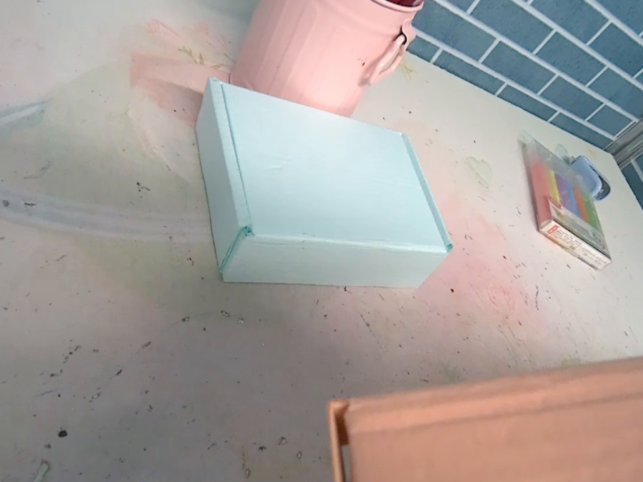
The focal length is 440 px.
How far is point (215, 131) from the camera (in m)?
0.252
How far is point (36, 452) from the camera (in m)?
0.175
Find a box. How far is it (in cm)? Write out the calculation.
Pixel: (317, 190)
Edge pixels: (320, 284), (327, 112)
Size in the image = sqrt((327 - 320)^2 + (284 - 112)^2) = 172 px
Actual size: about 11.2 cm
Distance from the camera = focal length * actual size / size in the image = 440 * 11.2 / 172 = 28.7 cm
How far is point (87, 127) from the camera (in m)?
0.254
